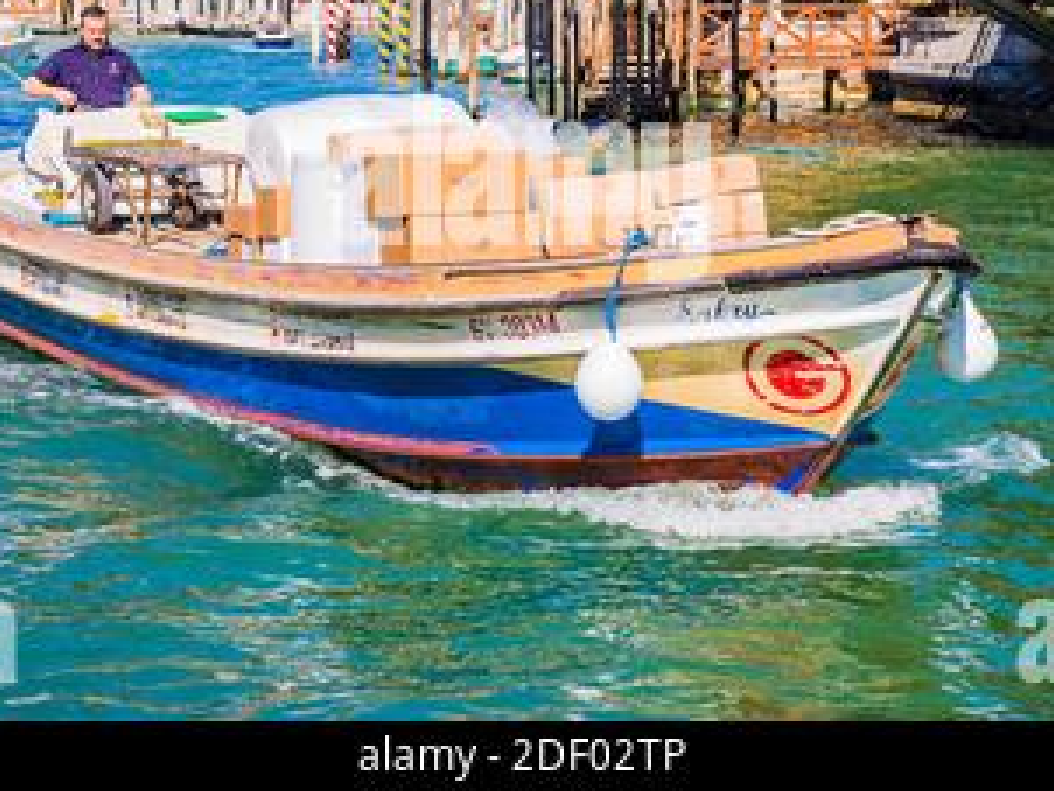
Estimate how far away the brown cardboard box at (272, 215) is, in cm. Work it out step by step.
Endpoints: (272, 187), (272, 238)
Real size: about 18.2 cm
Size in the image = 238 - 187 = 51 px
Focal length: about 2590 px
Distance = focal length * real size / size in the image = 2590 * 18.2 / 51 = 924.3 cm
